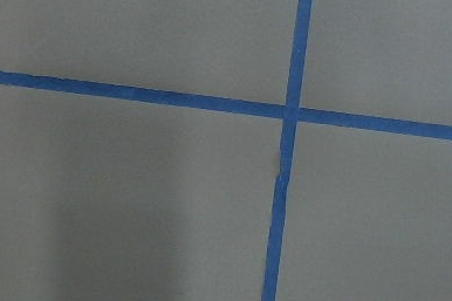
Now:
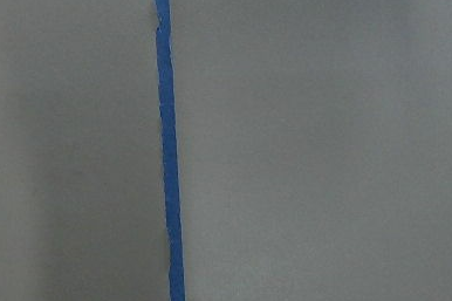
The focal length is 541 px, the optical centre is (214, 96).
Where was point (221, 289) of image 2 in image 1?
out of view
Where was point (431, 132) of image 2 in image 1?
out of view
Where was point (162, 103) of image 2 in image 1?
[270, 244]
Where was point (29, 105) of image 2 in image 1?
[148, 224]
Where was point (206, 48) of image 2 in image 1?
[319, 202]
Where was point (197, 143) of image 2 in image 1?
[295, 286]
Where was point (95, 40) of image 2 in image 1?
[219, 176]
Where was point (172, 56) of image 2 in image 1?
[287, 204]
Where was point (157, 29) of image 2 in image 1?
[277, 177]
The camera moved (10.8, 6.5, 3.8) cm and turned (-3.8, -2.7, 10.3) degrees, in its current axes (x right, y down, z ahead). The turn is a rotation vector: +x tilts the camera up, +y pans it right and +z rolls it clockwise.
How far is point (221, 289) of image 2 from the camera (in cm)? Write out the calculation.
Match in image 1: out of view, so can't triangulate
Estimated depth ≈ 35.3 cm
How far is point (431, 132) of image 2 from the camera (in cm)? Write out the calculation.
Match in image 1: out of view, so can't triangulate
Estimated depth ≈ 34.0 cm
